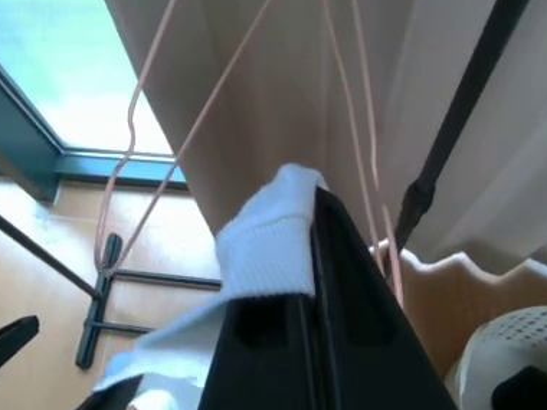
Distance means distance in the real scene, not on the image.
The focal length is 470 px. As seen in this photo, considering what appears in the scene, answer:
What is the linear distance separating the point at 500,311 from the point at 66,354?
1.233 m

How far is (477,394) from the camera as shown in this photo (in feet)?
4.105

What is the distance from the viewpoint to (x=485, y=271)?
133.4cm

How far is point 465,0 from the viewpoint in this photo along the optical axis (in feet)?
1.798

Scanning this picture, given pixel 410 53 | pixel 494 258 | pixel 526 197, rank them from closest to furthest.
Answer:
pixel 410 53
pixel 526 197
pixel 494 258

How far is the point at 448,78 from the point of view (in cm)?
67.2

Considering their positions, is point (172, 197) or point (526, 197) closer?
point (526, 197)

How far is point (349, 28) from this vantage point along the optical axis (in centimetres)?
62.3

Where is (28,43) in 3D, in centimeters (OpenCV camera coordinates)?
(-60.1, -39.5, 113.8)

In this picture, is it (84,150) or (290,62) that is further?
(84,150)

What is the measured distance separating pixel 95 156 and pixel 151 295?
0.517 metres

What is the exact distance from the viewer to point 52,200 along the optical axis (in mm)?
1547

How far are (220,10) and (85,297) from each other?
3.492 ft

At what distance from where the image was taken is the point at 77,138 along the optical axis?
60.16 inches

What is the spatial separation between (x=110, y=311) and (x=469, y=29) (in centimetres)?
119.8

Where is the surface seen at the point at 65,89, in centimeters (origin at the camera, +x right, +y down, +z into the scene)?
(-57.8, -32.0, 129.3)

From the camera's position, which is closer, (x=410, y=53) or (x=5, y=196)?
(x=410, y=53)

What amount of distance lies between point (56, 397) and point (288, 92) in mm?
1074

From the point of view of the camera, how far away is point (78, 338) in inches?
52.75

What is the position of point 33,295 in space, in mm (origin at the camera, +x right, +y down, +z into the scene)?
(-734, 278, 1404)

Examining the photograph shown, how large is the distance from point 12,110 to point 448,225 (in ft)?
4.004

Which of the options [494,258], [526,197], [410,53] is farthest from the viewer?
[494,258]

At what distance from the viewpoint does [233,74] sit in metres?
0.740
